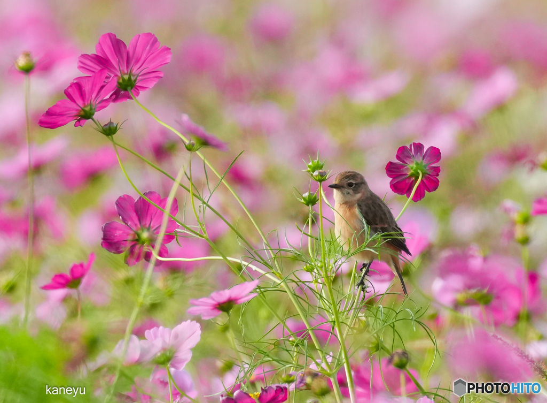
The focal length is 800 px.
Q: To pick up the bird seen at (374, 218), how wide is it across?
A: about 54 mm
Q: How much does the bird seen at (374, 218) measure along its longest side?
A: about 128 mm
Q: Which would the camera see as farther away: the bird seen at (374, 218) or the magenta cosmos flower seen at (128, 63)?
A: the bird
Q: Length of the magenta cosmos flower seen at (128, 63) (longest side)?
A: about 67 mm
